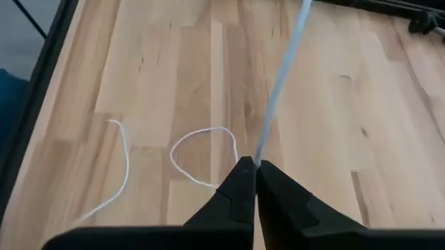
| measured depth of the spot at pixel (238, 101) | 0.346m |
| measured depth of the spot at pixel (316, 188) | 0.311m |
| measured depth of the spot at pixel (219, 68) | 0.365m |
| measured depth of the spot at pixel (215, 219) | 0.060m |
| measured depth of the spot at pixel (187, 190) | 0.281m |
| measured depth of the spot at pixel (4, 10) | 1.209m |
